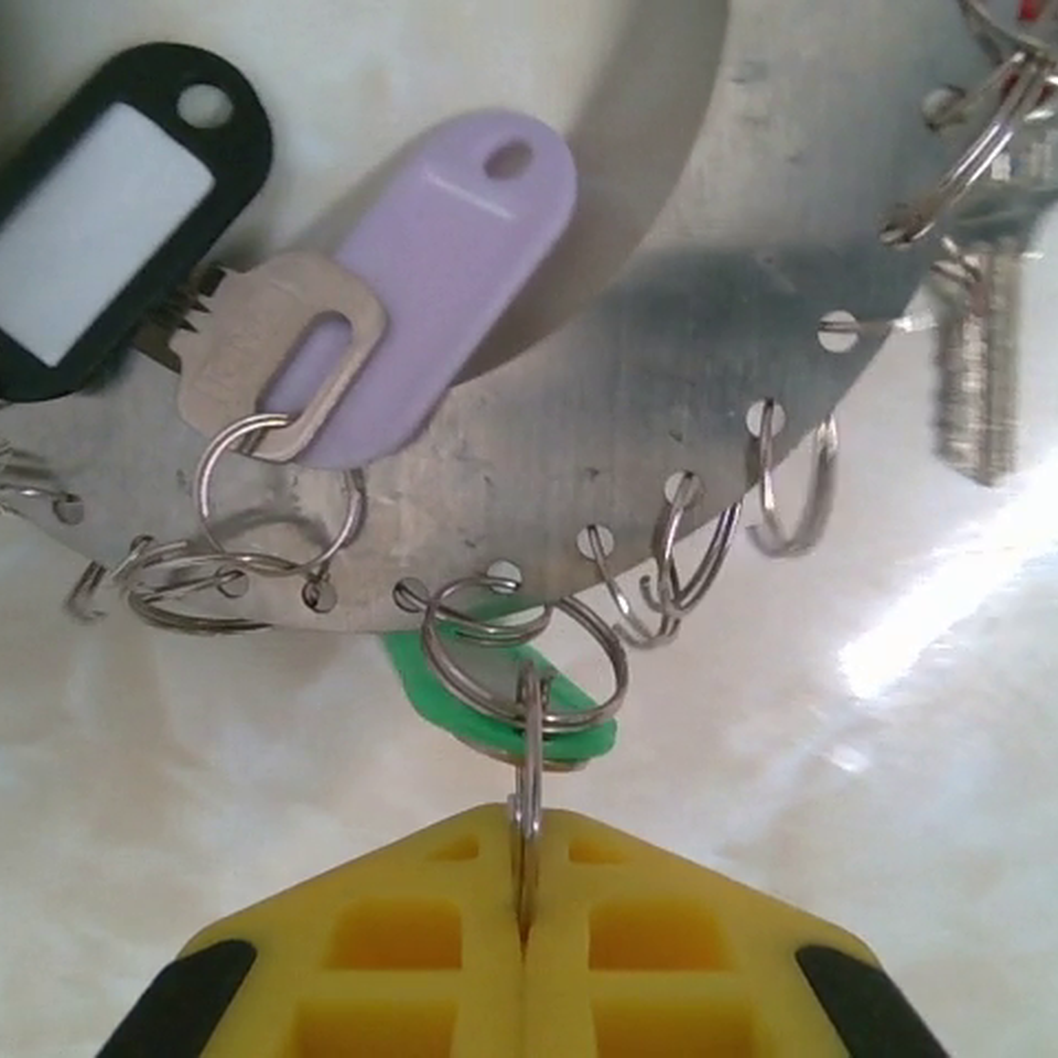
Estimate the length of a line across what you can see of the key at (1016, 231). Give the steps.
Real span ≈ 4.4 cm
Endpoints: (950, 464), (1057, 93)
Span in the image = √((1057 − 950)² + (464 − 93)²) = 386 px
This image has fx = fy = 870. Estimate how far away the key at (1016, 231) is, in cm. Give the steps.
Depth = focal length × real span / span in the image = 870 × 4.4 / 386 = 9.9 cm
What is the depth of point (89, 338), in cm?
10.0
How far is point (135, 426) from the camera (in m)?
0.103
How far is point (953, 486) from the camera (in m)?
0.116
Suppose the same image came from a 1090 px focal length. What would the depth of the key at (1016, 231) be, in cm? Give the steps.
Depth = focal length × real span / span in the image = 1090 × 4.4 / 386 = 12.4 cm
